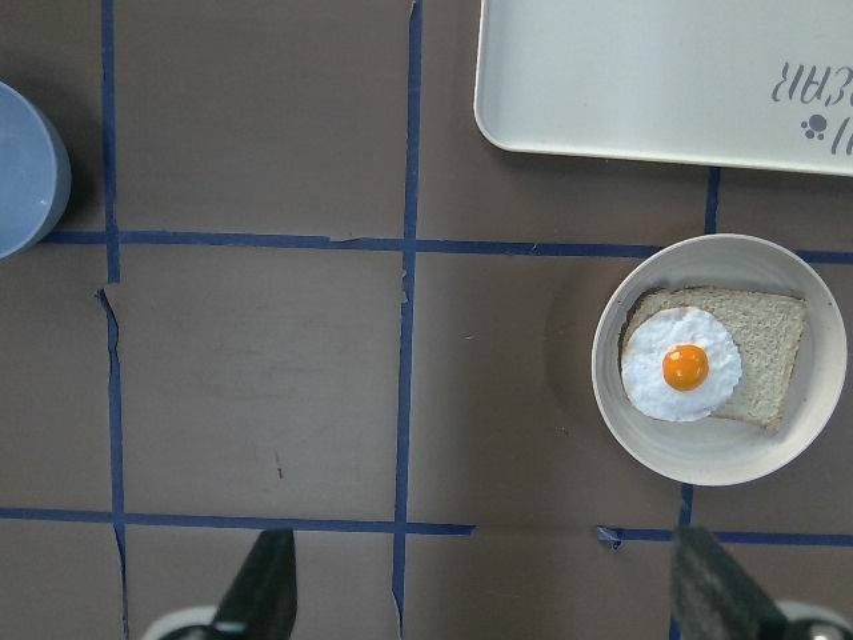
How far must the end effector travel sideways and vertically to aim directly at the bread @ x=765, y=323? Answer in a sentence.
The offset is 0.251 m right and 0.022 m up.
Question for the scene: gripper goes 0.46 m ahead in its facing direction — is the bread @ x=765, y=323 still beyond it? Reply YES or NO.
NO
